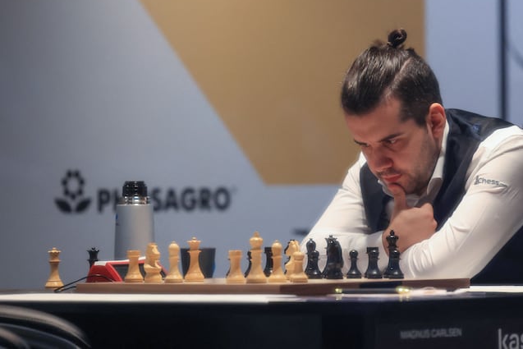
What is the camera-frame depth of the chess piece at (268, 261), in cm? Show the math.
Edge pixels: (268, 246), (268, 276)
True size across the view ≈ 6.3 cm
Size in pixels = 276 − 246 = 30 px
Focal length ≈ 3060 px
Distance from the camera = focal length × true size ÷ size in pixels = 3060 × 6.3 ÷ 30 = 642.6 cm
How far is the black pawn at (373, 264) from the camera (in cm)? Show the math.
Edge pixels: (373, 246), (373, 279)
True size across the view ≈ 6.4 cm
Size in pixels = 279 − 246 = 33 px
Distance from the camera = focal length × true size ÷ size in pixels = 3060 × 6.4 ÷ 33 = 593.5 cm
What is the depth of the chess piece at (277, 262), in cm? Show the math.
Edge pixels: (277, 241), (277, 282)
True size across the view ≈ 8.3 cm
Size in pixels = 282 − 241 = 41 px
Distance from the camera = focal length × true size ÷ size in pixels = 3060 × 8.3 ÷ 41 = 619.5 cm
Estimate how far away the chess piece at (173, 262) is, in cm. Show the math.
Edge pixels: (174, 241), (173, 282)
True size across the view ≈ 8.2 cm
Size in pixels = √((174 − 173)² + (282 − 241)²) = 41 px
Distance from the camera = focal length × true size ÷ size in pixels = 3060 × 8.2 ÷ 41 = 612.0 cm
